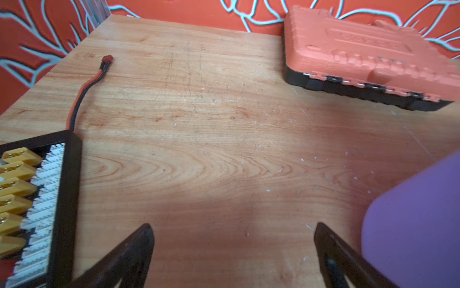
Q1. In which direction and by how much should the end effector translate sideways to align with the orange case at (379, 57)? Reply in plain English.
A1. 22.5 cm to the right.

Q2. How far above or below the gripper's pointing line is the orange case at (379, 57) in the wrist camera image? Reply in plain English.
A2. You need 8.2 cm up.

Q3. How far to go forward till I'm level with the orange case at (379, 57)? Reply in plain English.
A3. 21.0 cm more.

